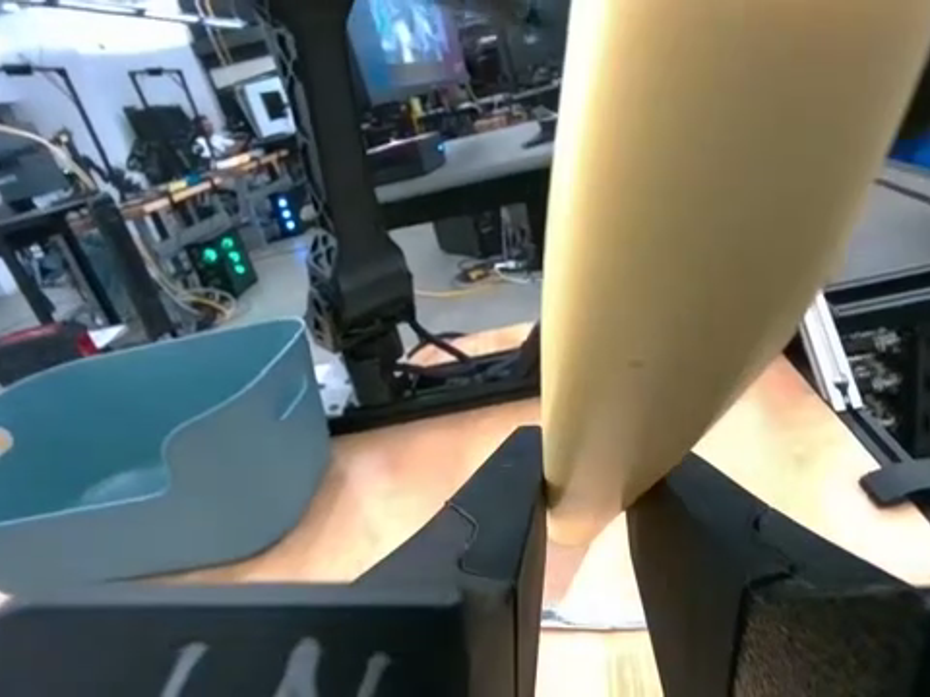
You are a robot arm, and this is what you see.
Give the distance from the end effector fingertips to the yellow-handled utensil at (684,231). 2.5 in
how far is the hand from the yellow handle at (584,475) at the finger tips 1.1 in
